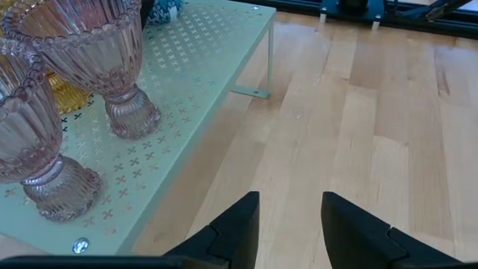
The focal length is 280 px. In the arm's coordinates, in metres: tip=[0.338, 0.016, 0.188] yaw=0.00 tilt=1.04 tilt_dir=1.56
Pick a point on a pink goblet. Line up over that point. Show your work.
Pink goblet: at (84, 32)
Going straight down, the gripper lands: below the image
Offset right in the image ≈ -0.102 m
Offset up in the image ≈ 0.079 m
Image right, in the arm's axes = (cos(yaw), sin(yaw)) = (cos(0.00), sin(0.00)) = (1.000, 0.000)
Image up, in the arm's axes = (-sin(yaw), cos(yaw)) = (0.000, 1.000)
Move = offset right × image right + offset up × image up = -0.102 × (1.000, 0.000) + 0.079 × (0.000, 1.000) = (-0.102, 0.079) m
Target = tip + move = (0.338, 0.016) + (-0.102, 0.079) = (0.236, 0.095) m
Distance to move = √((-0.102)² + 0.079²) = 0.129 m
Lined up before the move (within 0.02 m)? 0.129 ≥ 0.02, so no
